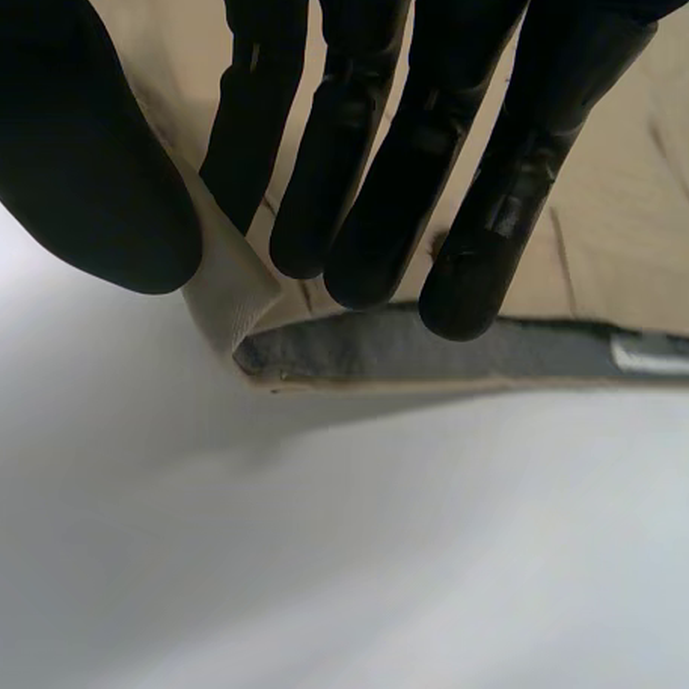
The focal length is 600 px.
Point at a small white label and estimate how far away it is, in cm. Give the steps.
Location: (664, 356)
Edges: (664, 336), (664, 376)
Apparent size = 376 - 336 = 40 px
Actual size: about 2.2 cm
Distance from the camera = focal length * actual size / apparent size = 600 * 2.2 / 40 = 33.0 cm
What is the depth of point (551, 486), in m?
0.255
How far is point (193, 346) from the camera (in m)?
0.217
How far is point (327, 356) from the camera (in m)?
0.232
